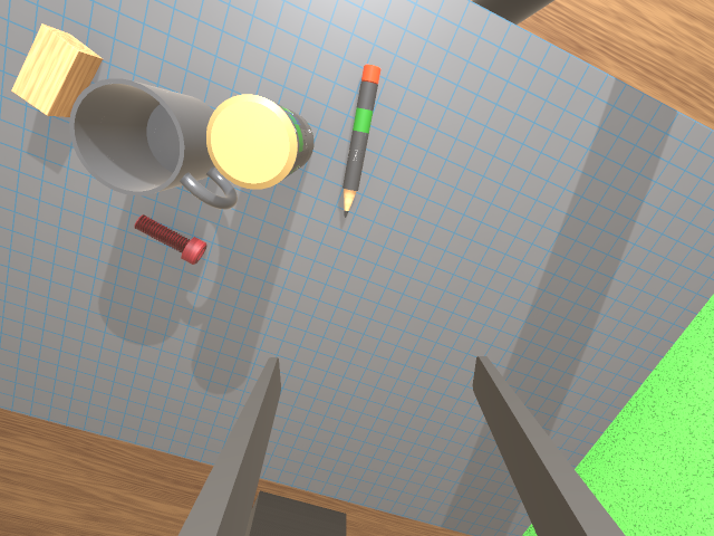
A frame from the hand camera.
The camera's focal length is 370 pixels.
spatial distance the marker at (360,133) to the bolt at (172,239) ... 20.2 cm
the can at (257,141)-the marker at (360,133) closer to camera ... the can
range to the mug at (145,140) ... 32.6 cm
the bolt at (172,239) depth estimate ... 34.6 cm
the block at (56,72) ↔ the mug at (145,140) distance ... 7.3 cm
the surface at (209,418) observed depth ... 44.0 cm
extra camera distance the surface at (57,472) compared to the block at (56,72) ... 129.1 cm
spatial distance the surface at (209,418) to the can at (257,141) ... 36.3 cm
